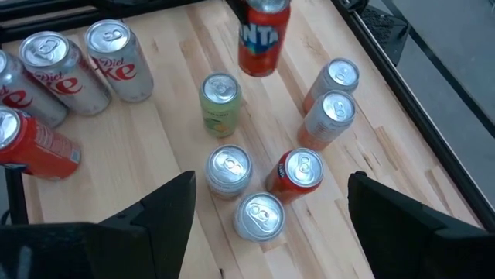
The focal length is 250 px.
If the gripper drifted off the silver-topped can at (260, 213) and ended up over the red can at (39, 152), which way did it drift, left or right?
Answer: Left
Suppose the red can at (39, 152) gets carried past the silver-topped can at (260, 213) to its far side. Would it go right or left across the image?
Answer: Right
